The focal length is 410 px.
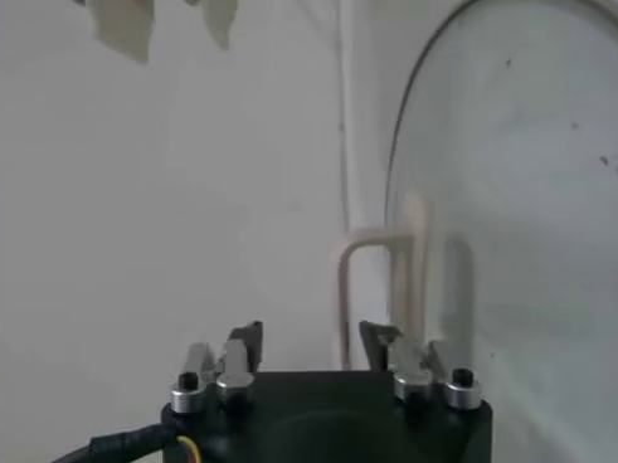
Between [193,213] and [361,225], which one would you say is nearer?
[361,225]

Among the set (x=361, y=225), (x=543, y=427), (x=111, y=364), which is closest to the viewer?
(x=543, y=427)

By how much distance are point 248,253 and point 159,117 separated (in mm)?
221

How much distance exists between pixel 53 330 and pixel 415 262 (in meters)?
0.576

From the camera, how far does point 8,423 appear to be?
606mm

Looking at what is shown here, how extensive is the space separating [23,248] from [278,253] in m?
0.362

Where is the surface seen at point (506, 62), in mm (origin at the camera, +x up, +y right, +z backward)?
(70, 82, -174)

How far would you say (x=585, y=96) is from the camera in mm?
134

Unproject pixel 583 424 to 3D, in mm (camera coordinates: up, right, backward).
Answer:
(-66, 94, -145)

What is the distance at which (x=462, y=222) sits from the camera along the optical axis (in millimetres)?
223

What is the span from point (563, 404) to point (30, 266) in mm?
642

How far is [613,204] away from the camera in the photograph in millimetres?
127

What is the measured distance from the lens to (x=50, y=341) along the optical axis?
23.24 inches

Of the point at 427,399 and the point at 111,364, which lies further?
the point at 111,364

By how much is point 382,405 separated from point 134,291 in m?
0.518

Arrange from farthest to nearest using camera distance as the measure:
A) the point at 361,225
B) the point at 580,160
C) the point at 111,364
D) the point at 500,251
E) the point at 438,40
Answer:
the point at 111,364, the point at 361,225, the point at 438,40, the point at 500,251, the point at 580,160

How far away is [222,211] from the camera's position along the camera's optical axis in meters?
0.577

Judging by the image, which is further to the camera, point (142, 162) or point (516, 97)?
point (142, 162)

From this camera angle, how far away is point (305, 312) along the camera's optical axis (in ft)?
1.993

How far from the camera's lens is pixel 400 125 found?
11.84 inches

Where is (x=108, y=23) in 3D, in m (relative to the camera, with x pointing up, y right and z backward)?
(0.120, -0.116, -0.233)

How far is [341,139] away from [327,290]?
215 millimetres

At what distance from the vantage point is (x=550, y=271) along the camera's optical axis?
157mm
